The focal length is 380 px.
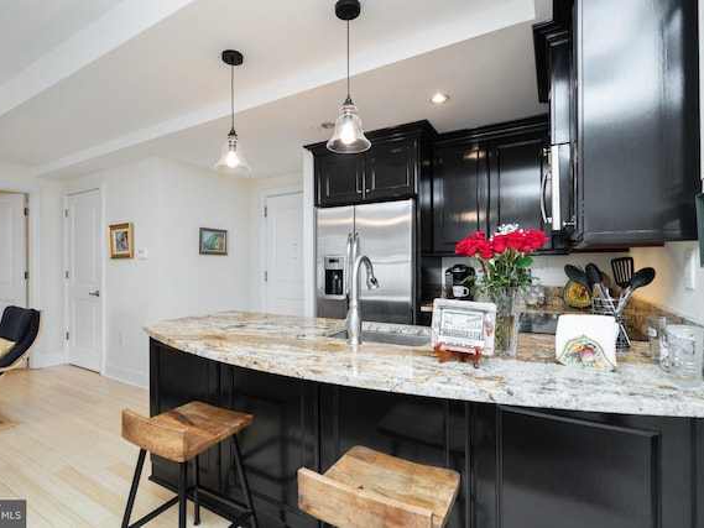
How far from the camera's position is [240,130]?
9.96 feet

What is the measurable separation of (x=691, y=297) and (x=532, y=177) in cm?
180

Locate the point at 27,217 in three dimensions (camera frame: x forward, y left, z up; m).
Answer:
(4.33, 3.87, 0.56)

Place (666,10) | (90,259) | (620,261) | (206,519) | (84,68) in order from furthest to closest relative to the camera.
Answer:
(90,259) → (620,261) → (84,68) → (206,519) → (666,10)

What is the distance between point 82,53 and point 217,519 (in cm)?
269

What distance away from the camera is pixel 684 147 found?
1233 mm

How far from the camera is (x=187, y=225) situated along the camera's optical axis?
13.0 feet

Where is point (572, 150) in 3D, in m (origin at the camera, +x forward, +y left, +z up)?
(1.61, -0.92, 0.48)

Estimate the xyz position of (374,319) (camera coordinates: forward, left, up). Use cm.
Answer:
(316, -18, -47)

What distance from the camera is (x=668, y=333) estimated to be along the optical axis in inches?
44.3

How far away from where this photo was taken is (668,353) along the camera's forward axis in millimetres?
1116

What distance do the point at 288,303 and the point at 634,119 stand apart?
12.5ft

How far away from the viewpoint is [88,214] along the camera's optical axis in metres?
4.34

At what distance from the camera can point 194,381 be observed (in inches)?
72.7

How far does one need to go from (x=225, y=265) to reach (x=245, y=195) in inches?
36.9

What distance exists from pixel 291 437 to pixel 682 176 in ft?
5.43

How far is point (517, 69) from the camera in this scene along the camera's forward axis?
2167 millimetres

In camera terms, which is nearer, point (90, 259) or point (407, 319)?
point (407, 319)

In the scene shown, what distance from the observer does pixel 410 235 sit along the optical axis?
3.03m

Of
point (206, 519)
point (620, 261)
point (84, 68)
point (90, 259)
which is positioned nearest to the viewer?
point (206, 519)

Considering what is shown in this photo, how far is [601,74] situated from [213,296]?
3950mm

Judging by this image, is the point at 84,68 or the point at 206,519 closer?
the point at 206,519

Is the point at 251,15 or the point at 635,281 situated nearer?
the point at 635,281
